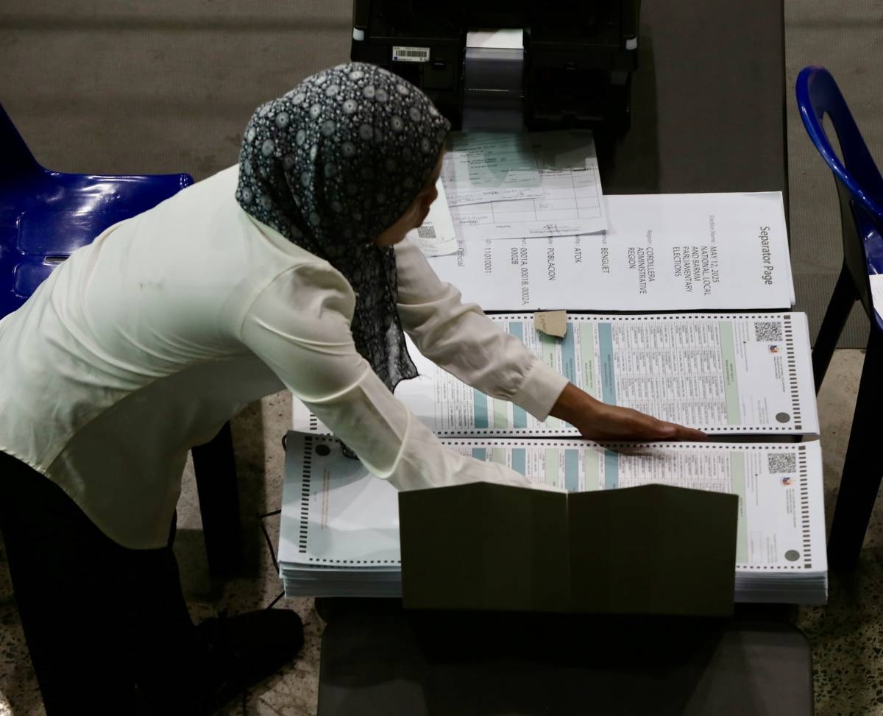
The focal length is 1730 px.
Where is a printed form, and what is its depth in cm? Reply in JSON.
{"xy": [639, 376], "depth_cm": 223.6}
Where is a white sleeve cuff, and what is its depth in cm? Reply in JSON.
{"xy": [539, 390], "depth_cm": 212.8}
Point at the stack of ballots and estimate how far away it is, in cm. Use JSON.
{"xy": [367, 507], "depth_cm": 211.1}
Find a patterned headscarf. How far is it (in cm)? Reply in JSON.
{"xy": [347, 185], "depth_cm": 180.6}
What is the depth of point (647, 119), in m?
2.483
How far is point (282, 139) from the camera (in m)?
1.821
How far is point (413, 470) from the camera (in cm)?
193.6
